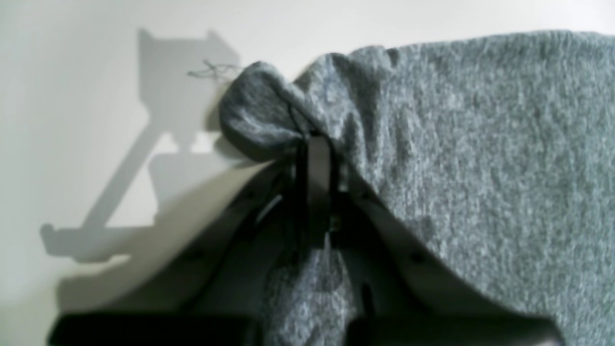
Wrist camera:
Input: Determine the distance from the spot at 555,120 to the spot at 411,16.
A. 0.186 m
B. 0.090 m
C. 0.044 m
D. 0.021 m
Output: B
Input: I need the actual distance from the spot at 484,53 to the spot at 214,193, not the on-screen one.
A. 0.141 m
B. 0.076 m
C. 0.041 m
Output: A
Input: What's the range from the camera to the spot at 14,224?
A. 0.068 m
B. 0.175 m
C. 0.109 m
Output: C
Input: Estimate the distance from the camera to the spot at 157,94.
A. 0.042 m
B. 0.110 m
C. 0.068 m
D. 0.176 m
Output: B
